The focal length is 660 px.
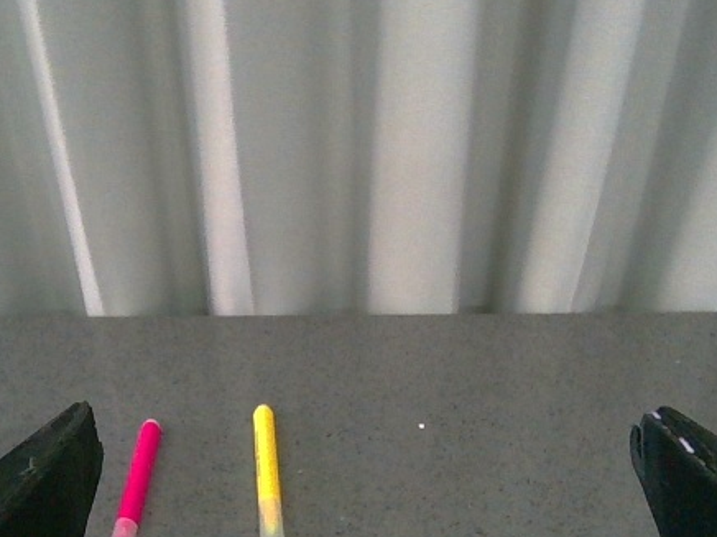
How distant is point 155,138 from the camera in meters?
0.603

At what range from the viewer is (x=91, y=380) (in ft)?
1.846

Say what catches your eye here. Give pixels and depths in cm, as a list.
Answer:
- pink pen (134, 495): 43.3 cm
- yellow marker (267, 495): 43.9 cm

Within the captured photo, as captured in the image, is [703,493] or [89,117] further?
[89,117]

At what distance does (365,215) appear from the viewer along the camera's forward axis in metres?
0.645

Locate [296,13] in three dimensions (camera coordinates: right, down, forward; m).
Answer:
(-0.051, -0.210, 0.539)

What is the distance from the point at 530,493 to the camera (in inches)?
18.29

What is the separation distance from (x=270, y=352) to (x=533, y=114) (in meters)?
0.326

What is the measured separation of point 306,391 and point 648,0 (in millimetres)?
424

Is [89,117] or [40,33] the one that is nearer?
[40,33]

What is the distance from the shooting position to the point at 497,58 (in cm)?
58.4

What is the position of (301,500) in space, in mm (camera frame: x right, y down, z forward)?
(-40, 161, 450)

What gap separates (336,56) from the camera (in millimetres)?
574

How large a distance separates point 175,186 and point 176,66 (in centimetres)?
11.9

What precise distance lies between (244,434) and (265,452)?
40 millimetres

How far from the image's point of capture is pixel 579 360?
611 millimetres

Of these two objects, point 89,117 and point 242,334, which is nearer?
point 89,117

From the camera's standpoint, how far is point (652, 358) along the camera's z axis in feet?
2.025
